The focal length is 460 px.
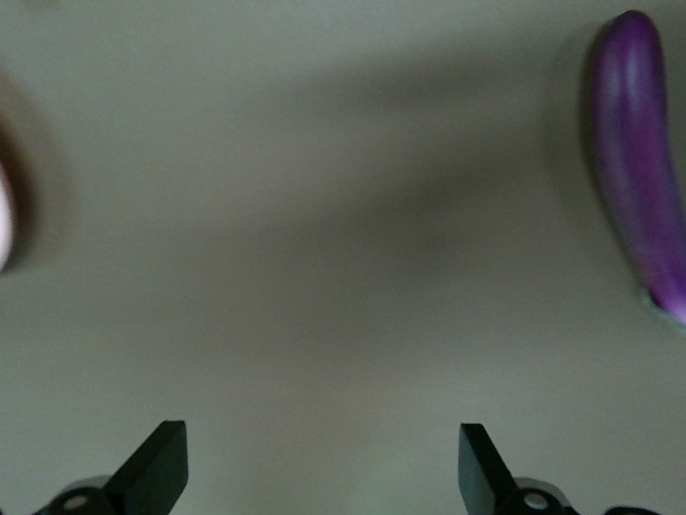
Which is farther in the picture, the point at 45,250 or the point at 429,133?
the point at 45,250

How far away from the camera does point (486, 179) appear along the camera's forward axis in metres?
0.312

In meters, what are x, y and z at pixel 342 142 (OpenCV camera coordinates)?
(0.000, -0.077, 0.309)

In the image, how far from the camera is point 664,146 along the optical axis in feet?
0.862

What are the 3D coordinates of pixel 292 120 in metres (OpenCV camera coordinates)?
(-0.033, -0.091, 0.305)

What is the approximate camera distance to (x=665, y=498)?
451mm

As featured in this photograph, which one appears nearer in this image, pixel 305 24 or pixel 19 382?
pixel 305 24

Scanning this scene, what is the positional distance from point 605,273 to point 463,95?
173 millimetres

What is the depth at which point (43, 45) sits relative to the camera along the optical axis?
0.976ft

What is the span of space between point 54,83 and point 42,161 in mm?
61

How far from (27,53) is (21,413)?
379 mm

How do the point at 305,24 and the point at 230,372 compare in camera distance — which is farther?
the point at 230,372

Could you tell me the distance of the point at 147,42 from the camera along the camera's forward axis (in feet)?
0.949

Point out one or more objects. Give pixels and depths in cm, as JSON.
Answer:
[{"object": "eggplant", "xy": [653, 170], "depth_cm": 26.7}]

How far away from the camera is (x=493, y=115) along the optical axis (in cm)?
28.9

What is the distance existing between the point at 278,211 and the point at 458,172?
0.432 ft

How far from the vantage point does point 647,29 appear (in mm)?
241

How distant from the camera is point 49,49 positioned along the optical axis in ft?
0.979
